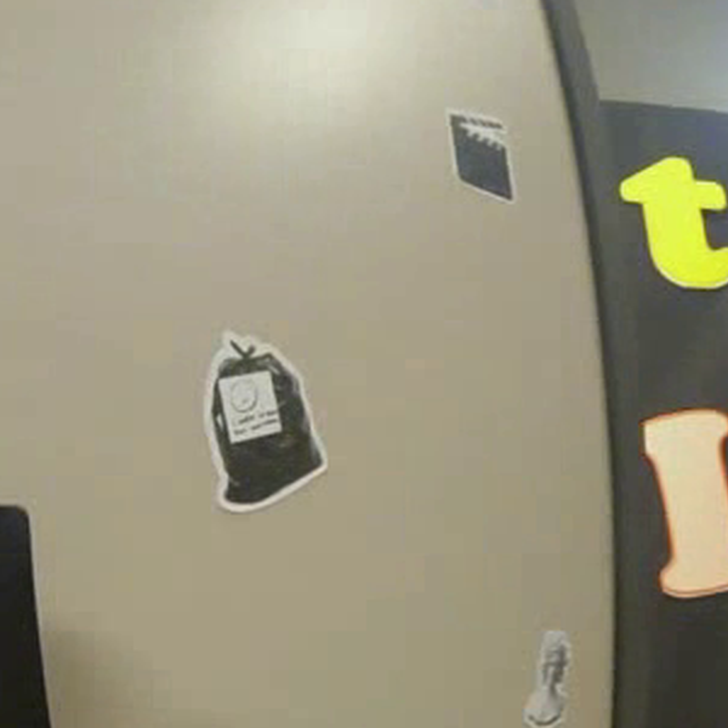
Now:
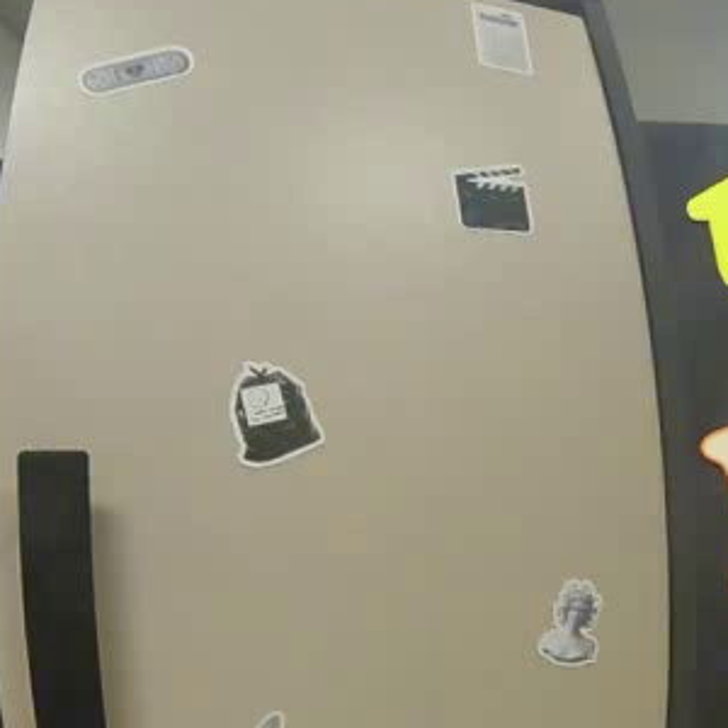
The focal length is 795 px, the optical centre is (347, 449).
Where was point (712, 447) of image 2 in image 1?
[646, 436]
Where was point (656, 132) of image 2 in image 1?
[601, 107]
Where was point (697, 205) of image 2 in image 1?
[631, 186]
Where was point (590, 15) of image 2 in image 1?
out of view
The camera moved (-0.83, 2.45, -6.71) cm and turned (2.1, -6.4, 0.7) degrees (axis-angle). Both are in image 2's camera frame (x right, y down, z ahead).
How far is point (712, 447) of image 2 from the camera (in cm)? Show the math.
Same point in image 1: (646, 436)
Lens distortion: too large to triangulate
Depth by eye ~ 121.1 cm
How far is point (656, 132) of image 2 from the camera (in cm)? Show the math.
Same point in image 1: (601, 107)
Lens distortion: too large to triangulate
Depth by eye ~ 136.4 cm
